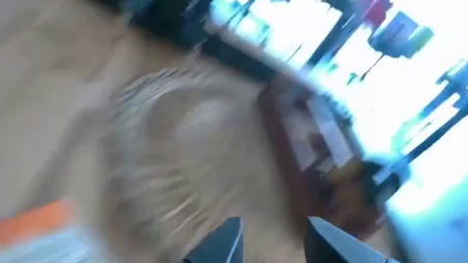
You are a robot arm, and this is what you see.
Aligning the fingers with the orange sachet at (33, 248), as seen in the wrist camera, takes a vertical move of seven centimetres down.
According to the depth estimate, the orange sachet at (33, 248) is twenty-two centimetres from the camera.
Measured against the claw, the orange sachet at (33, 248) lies left.
